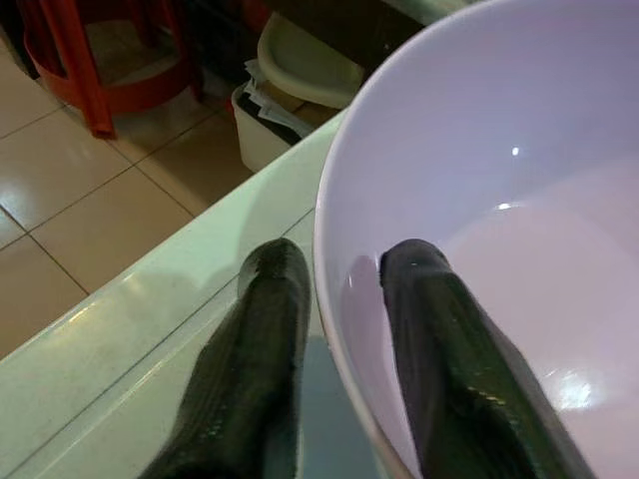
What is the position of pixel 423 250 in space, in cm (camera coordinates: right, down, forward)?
(2.4, 0.4, 9.2)

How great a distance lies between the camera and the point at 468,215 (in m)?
0.136

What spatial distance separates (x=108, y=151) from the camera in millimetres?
1021

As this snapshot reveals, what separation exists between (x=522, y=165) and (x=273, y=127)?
804 mm

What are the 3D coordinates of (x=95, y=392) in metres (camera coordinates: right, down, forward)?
(-0.061, 0.044, 0.111)

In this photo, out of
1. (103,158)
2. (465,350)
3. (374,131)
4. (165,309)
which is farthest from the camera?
(103,158)

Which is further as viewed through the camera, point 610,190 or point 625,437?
point 610,190

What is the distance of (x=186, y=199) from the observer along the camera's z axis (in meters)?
0.974

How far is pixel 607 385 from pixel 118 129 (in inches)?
45.98

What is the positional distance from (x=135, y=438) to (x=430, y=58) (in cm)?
12.7

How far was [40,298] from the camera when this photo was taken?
823 millimetres

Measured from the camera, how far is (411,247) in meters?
0.094

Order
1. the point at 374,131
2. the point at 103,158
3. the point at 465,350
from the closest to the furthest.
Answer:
the point at 465,350
the point at 374,131
the point at 103,158

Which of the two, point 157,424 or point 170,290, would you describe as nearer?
point 157,424

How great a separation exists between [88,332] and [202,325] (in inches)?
1.28

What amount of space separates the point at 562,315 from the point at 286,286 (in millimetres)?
101

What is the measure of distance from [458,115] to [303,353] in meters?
0.089

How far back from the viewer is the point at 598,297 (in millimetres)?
130

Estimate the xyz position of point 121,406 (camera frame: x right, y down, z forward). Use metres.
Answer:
(-0.054, 0.048, 0.110)

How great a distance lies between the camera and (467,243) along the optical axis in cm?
13.6

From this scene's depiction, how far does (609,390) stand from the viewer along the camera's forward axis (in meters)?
0.115

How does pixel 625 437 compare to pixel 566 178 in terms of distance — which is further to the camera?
pixel 566 178

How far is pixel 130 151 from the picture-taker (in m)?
1.028
